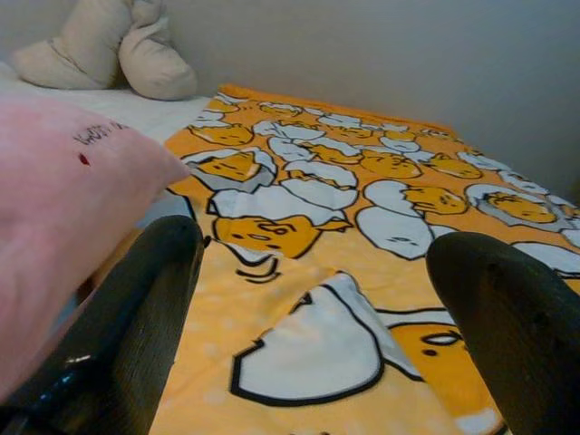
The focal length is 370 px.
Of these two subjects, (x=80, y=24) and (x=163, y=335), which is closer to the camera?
(x=163, y=335)

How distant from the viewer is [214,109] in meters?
1.03

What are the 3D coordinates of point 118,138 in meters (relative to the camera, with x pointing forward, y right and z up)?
(0.343, -0.156, 0.071)

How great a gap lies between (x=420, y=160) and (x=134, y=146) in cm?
71.4

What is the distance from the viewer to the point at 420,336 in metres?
0.34

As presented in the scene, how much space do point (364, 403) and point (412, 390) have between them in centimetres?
4.3

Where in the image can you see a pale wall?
(362, 54)

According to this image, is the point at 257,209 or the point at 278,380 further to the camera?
the point at 257,209

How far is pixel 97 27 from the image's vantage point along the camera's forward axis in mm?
1021

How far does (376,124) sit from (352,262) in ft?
2.67

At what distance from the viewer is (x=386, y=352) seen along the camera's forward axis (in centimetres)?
27.7

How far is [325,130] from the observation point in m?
1.00

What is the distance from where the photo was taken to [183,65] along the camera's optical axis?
1.09 metres

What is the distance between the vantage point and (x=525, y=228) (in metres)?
0.62

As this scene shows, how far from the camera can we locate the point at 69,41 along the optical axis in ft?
3.40

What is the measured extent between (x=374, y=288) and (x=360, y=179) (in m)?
0.35

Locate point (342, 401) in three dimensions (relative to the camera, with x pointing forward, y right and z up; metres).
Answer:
(0.230, 0.033, -0.114)

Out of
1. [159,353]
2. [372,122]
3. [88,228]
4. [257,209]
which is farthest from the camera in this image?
[372,122]
